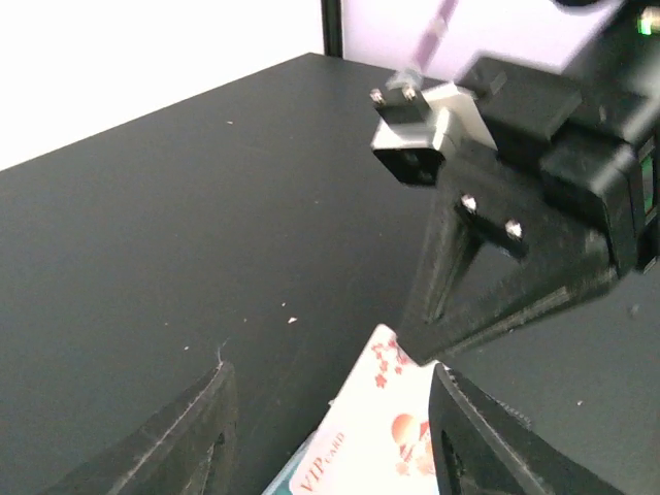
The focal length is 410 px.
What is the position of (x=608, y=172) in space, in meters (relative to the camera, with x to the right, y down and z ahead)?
(0.073, -0.020, 0.105)

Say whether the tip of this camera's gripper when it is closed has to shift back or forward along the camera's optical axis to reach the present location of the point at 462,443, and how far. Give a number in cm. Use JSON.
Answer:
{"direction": "back", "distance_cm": 1.9}

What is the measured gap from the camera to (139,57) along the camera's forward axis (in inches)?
23.56

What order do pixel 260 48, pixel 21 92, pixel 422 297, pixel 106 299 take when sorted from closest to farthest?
pixel 422 297 → pixel 106 299 → pixel 21 92 → pixel 260 48

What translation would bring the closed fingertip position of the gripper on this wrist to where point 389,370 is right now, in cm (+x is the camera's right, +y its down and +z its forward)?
(2.4, 1.8, 7.6)

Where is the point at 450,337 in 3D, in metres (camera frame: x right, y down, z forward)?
(0.044, 0.032, 0.150)

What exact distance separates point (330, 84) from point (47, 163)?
0.433 m

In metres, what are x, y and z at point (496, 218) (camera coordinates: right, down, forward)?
(0.060, -0.012, 0.146)

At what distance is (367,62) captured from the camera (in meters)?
0.822

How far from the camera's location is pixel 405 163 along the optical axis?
0.215 m

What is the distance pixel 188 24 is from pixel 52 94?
22.9cm

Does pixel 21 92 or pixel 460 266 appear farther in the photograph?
pixel 21 92

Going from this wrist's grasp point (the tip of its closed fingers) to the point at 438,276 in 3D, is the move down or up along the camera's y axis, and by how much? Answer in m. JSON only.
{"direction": "up", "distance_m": 0.023}

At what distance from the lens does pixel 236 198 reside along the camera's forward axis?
17.22 inches

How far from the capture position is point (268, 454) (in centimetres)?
23.5

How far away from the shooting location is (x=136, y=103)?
0.624 m

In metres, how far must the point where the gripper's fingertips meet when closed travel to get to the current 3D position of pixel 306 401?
0.176

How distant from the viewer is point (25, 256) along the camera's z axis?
386 millimetres

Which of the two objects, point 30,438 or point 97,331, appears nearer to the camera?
point 30,438

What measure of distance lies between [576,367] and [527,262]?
0.180m

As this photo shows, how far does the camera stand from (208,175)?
1.563 ft

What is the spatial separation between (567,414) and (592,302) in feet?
0.334

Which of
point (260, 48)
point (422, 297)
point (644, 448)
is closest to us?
point (422, 297)

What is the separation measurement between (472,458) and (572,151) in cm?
8.7

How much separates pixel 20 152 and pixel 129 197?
0.224 m

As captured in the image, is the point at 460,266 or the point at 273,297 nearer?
the point at 460,266

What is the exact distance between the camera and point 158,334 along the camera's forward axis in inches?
12.04
